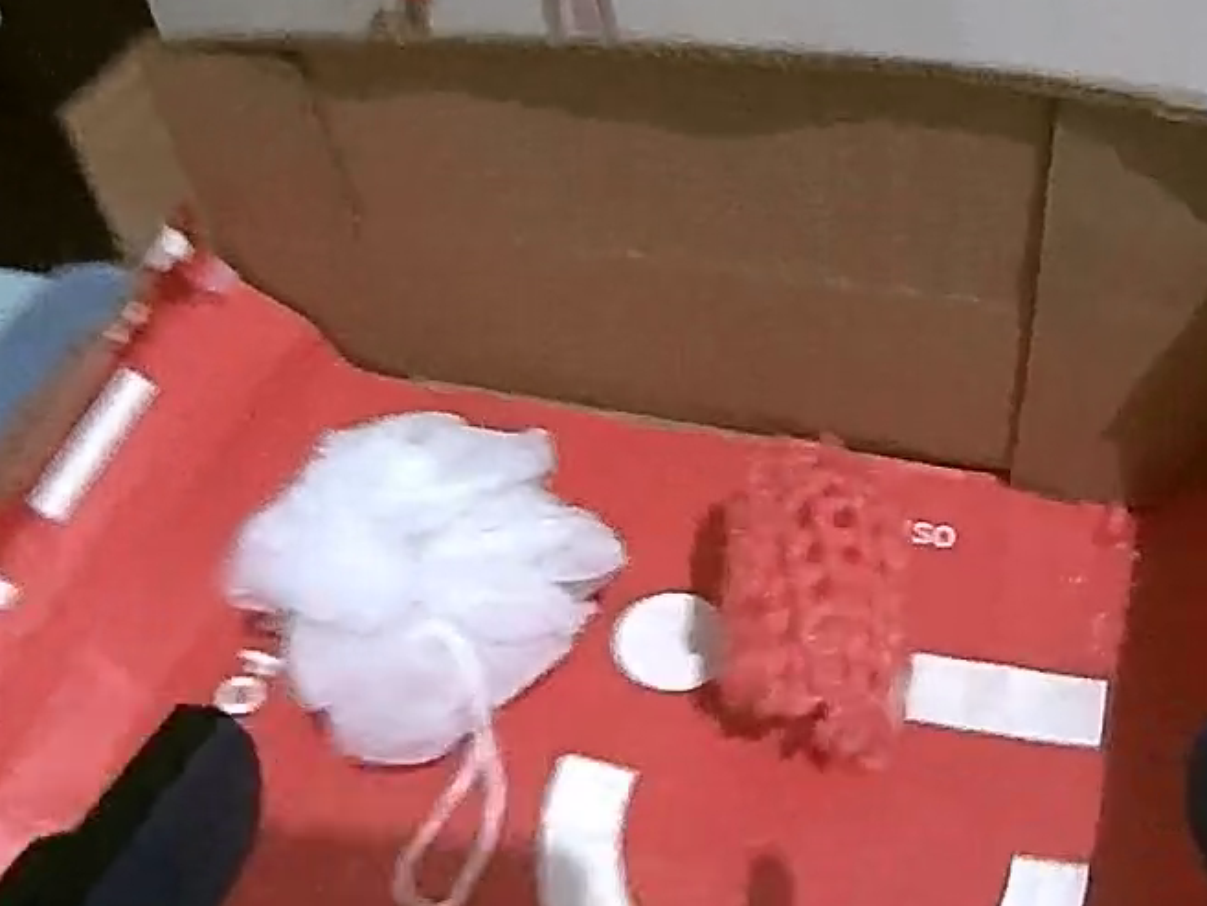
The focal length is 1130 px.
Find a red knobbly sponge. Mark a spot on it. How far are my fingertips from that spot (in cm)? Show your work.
Where the fingertips would meet: pixel (729, 701), depth ~ 12.9 cm
Red knobbly sponge: pixel (811, 611), depth ~ 26.1 cm
Forward = object depth - fingertip depth = 26.1 - 12.9 = 13.2 cm
Right of the fingertips ~ 2.0 cm
Down from the fingertips ~ 1.5 cm
Distance = sqrt(forward**2 + right**2 + down**2) = sqrt(13.2**2 + 2.0**2 + 1.5**2) = 13.4 cm
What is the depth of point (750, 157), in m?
0.280
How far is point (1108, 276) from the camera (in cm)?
26.8
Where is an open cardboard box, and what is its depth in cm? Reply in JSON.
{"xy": [678, 223], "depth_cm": 30.3}
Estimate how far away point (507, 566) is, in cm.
26.9
